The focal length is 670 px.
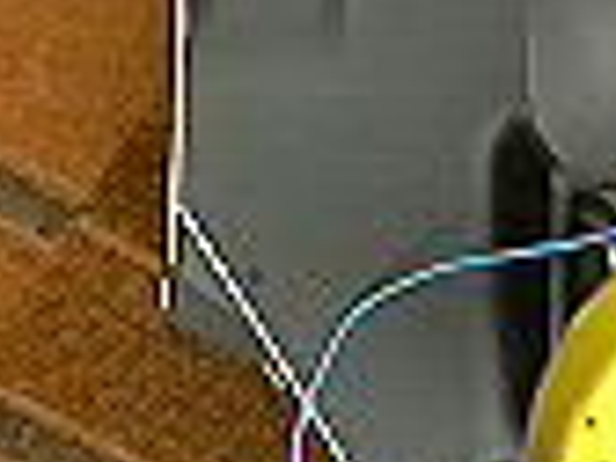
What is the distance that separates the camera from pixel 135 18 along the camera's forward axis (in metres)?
0.696

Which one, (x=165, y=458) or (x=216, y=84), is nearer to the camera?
(x=216, y=84)

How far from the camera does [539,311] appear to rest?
1.367ft

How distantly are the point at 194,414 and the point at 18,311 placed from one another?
200 mm

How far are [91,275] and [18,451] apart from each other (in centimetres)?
18.5

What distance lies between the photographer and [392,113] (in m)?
0.427

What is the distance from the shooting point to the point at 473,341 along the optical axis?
41.6cm

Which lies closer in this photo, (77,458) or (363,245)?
(363,245)

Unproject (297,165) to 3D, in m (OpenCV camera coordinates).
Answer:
(-0.006, -0.042, 0.422)

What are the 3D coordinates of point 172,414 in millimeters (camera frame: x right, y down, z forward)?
(-136, 188, 718)

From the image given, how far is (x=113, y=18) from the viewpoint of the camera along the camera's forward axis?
0.695m

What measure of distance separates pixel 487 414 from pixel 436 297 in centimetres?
8.0

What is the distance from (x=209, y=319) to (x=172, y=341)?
30.8 cm

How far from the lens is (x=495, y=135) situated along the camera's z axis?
42.9cm

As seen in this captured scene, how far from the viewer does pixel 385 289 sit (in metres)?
0.410

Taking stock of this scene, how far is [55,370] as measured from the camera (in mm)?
708

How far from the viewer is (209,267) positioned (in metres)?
0.415

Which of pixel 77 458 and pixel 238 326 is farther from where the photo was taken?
pixel 77 458

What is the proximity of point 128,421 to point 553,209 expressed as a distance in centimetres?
49.4

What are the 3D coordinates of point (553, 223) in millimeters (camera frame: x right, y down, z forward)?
(162, -5, 423)

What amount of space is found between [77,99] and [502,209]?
461 mm
